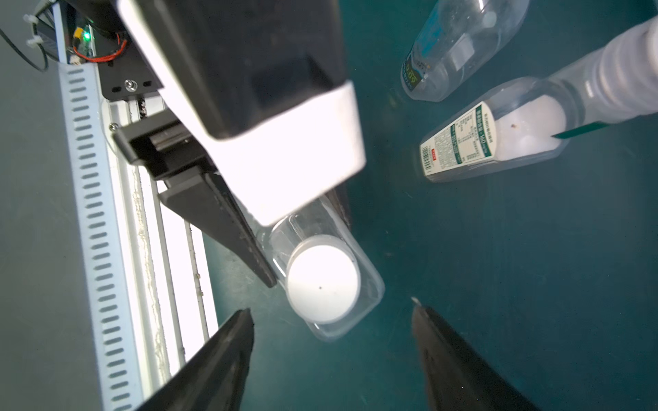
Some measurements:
Q1. Need the vertical delta between the gripper's pointing axis and the white bottle cap seen at (323, 278) in tool coordinates.
A1. Up 0.4cm

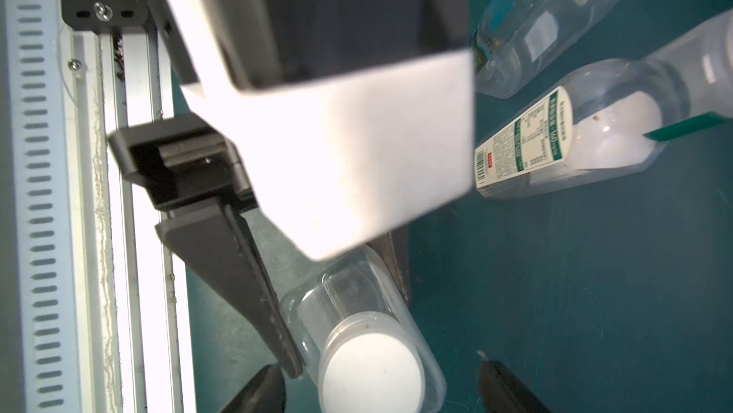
Q2. Need the vertical delta between the gripper's pointing axis and the white bottle cap seen at (372, 376) in tool coordinates.
A2. Up 0.3cm

